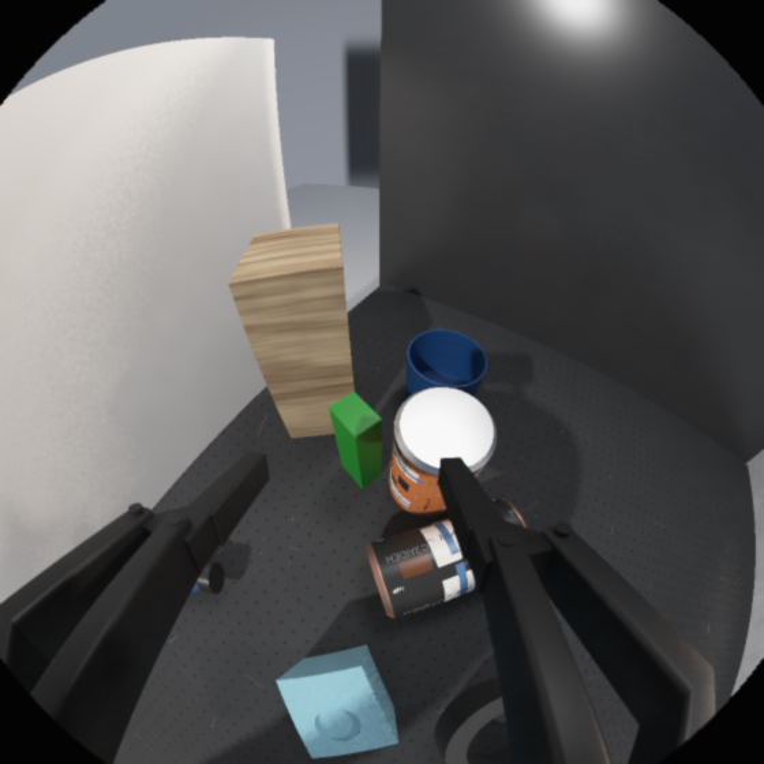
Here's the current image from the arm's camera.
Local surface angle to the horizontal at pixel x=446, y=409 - 0°
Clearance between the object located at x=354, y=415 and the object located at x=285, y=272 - 1.1 inches
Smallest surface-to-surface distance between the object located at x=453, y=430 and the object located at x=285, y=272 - 2.2 inches
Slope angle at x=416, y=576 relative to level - 9°
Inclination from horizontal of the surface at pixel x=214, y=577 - 88°
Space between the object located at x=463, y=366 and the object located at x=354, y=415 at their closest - 3.1 inches
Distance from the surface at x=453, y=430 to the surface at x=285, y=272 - 5.9 inches
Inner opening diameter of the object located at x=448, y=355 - 3.3 inches
